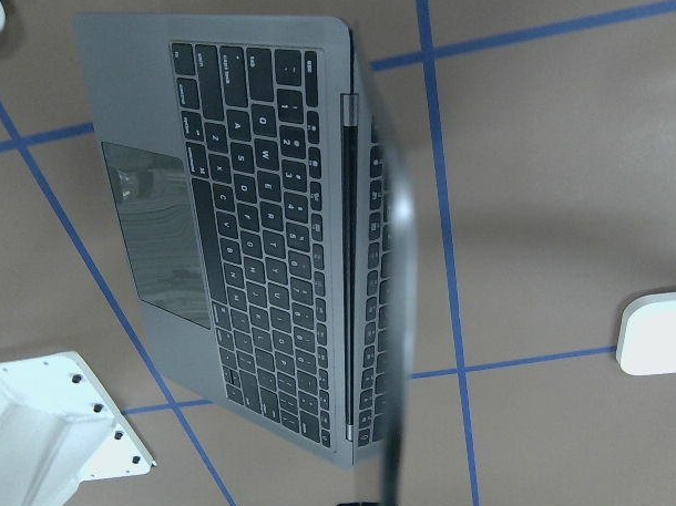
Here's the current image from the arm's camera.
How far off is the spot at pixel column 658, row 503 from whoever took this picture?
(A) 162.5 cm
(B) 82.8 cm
(B)
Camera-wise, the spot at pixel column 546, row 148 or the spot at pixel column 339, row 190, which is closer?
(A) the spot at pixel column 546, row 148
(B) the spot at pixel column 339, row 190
(B)
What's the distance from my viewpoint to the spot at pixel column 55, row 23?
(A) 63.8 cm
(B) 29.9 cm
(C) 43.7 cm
(C)
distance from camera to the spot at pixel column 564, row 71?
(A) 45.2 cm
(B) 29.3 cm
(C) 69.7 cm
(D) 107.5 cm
(A)
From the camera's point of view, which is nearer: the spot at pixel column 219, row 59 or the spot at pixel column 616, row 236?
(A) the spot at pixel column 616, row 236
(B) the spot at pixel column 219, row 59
(B)
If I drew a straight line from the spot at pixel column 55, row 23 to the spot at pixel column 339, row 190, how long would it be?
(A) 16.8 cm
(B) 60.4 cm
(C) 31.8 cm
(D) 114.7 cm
(C)
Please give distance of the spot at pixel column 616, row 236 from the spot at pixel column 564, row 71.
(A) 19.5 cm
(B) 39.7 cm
(A)
